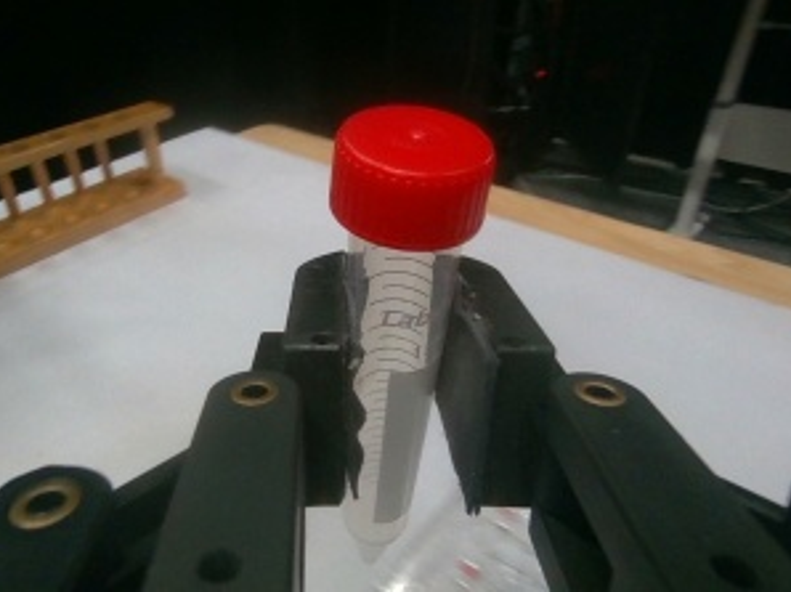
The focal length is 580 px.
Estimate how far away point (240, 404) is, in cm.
6.7
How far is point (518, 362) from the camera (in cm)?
7.2
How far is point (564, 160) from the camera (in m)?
2.140
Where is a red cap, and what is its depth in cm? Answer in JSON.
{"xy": [412, 152], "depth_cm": 6.8}
